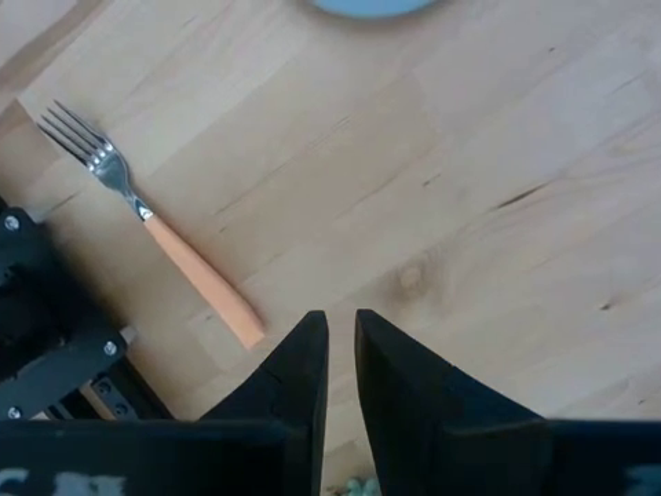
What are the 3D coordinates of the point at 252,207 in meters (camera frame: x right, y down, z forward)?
(-0.050, -0.026, 0.284)

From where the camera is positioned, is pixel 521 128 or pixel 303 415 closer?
pixel 303 415

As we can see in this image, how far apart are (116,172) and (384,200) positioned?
17.4cm

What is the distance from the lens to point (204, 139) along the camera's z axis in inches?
10.85

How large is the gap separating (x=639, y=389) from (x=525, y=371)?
0.069m

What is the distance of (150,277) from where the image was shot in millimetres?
298

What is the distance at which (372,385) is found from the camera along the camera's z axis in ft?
0.286

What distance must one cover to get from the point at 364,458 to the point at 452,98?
24.8 cm

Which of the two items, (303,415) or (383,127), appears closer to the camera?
(303,415)

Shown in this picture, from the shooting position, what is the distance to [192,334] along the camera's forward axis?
306 millimetres

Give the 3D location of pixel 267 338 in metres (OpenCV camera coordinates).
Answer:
(-0.044, 0.062, 0.303)

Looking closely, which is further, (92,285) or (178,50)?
(92,285)

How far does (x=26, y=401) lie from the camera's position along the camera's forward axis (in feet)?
0.969

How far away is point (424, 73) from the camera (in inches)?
10.22

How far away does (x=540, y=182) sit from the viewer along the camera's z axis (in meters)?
0.269

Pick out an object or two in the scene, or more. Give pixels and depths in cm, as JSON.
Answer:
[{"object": "fork", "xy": [157, 234], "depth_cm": 28.4}]

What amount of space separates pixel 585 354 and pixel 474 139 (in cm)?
15.3

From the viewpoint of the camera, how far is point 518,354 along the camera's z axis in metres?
0.295
